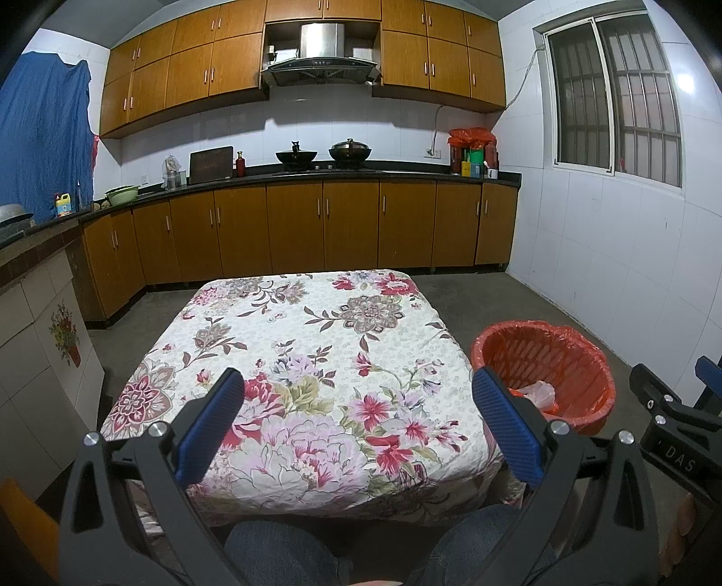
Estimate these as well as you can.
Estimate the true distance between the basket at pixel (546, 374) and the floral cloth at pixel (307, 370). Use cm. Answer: 48.7 centimeters
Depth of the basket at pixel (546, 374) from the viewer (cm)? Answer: 47.5 centimeters
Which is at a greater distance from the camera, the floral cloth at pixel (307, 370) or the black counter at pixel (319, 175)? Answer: the black counter
